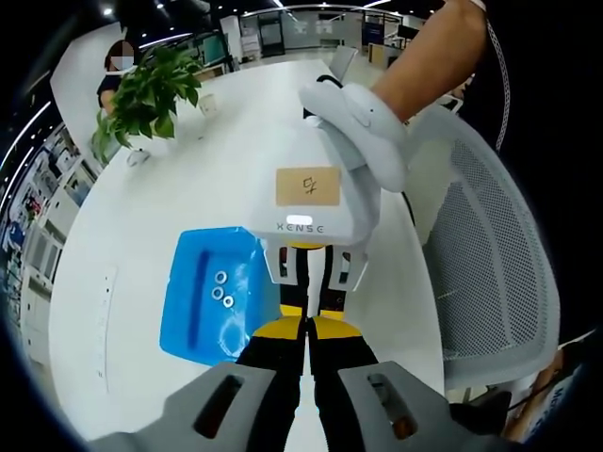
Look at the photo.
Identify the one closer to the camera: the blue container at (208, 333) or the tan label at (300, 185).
tan label
